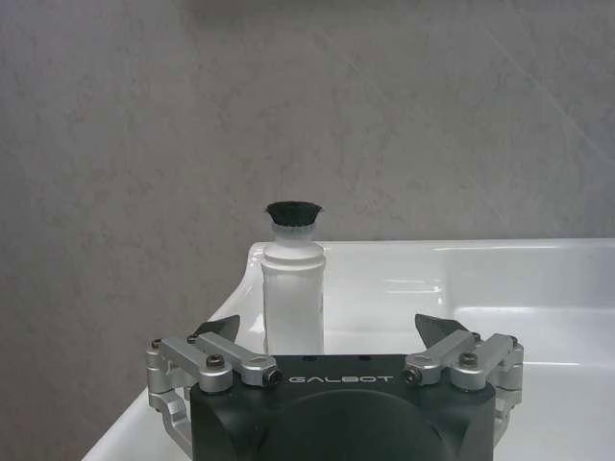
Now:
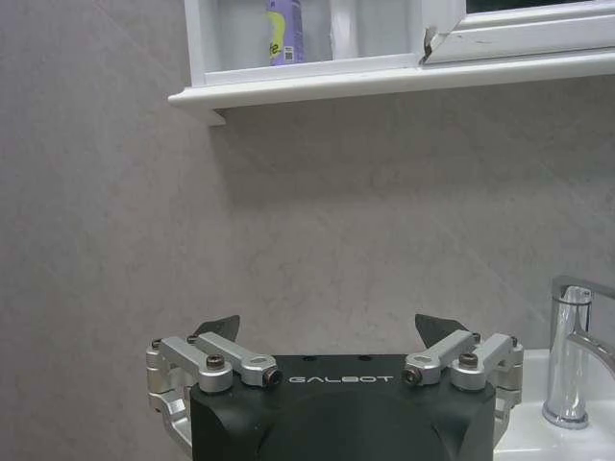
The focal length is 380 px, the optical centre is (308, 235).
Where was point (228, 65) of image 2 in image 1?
out of view
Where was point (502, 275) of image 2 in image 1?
[585, 125]
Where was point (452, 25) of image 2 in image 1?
out of view
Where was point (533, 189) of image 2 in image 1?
out of view
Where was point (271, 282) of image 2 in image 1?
[250, 136]
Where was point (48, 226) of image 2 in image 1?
out of view
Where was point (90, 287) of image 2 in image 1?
[28, 145]
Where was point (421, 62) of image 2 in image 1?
out of view
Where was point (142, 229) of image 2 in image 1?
[82, 62]
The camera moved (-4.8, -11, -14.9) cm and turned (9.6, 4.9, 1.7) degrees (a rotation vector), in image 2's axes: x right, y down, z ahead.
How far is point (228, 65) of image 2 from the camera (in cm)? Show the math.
Same point in image 1: out of view, so can't triangulate
Depth by eye: about 54.9 cm
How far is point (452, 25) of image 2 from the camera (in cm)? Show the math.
Same point in image 1: out of view, so can't triangulate
Depth by eye: about 41.7 cm
